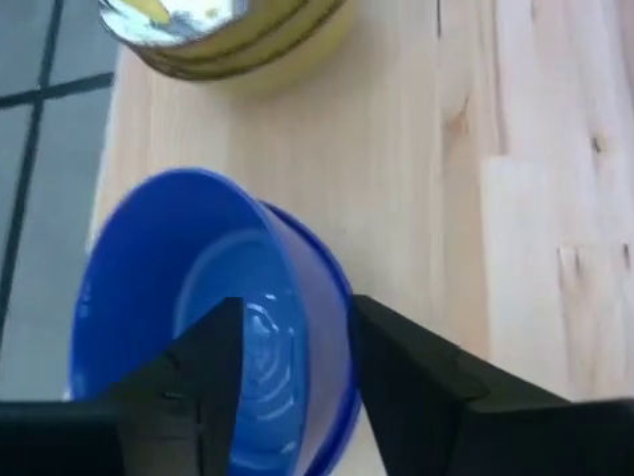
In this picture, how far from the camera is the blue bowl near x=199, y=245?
18.6 cm.
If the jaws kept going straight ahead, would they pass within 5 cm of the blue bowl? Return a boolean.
True
